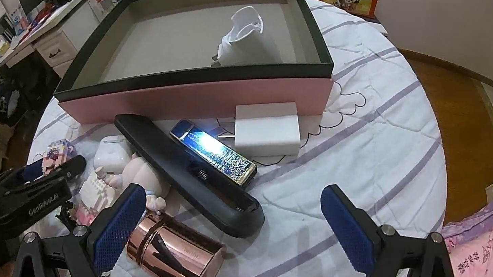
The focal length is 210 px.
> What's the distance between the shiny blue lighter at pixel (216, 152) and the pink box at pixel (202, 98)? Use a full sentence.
Between the shiny blue lighter at pixel (216, 152) and the pink box at pixel (202, 98), the distance is 4.6 cm.
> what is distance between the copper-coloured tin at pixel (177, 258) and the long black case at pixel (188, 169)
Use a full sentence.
The copper-coloured tin at pixel (177, 258) and the long black case at pixel (188, 169) sit about 5.8 cm from each other.
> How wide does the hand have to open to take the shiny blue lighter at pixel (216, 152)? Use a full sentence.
The estimated width of the shiny blue lighter at pixel (216, 152) is 1.9 cm.
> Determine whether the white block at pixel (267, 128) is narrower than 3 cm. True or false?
false
